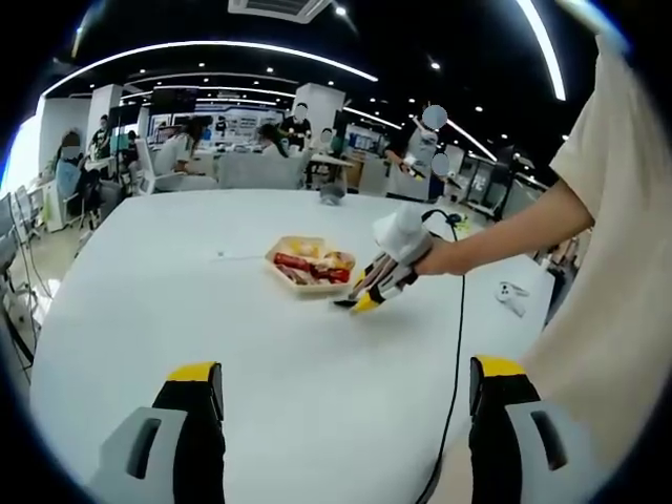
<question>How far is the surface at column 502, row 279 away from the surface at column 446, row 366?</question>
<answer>63.3cm</answer>
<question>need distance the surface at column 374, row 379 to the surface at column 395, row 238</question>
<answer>21.1cm</answer>
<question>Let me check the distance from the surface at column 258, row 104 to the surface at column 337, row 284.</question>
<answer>625.7cm</answer>
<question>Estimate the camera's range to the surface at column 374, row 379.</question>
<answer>30.0cm</answer>
